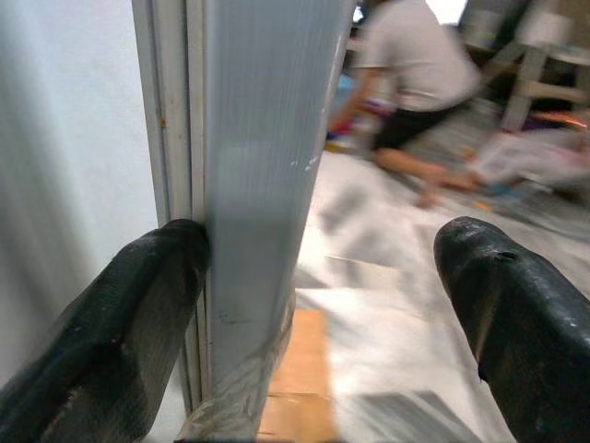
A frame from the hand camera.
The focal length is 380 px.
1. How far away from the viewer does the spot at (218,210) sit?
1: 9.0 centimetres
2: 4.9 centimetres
1: 9.0 centimetres
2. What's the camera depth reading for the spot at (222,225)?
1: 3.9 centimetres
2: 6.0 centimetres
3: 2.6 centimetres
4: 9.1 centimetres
4: 9.1 centimetres
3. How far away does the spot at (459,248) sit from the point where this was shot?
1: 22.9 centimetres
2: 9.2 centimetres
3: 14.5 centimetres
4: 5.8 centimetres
2: 9.2 centimetres
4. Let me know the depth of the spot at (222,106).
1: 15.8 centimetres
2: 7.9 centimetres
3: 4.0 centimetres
2: 7.9 centimetres
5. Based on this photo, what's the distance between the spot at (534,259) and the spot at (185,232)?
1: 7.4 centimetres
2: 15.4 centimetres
1: 7.4 centimetres
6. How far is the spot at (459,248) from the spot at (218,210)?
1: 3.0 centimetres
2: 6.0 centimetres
2: 6.0 centimetres
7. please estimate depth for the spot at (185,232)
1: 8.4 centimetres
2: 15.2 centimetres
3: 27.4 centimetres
1: 8.4 centimetres
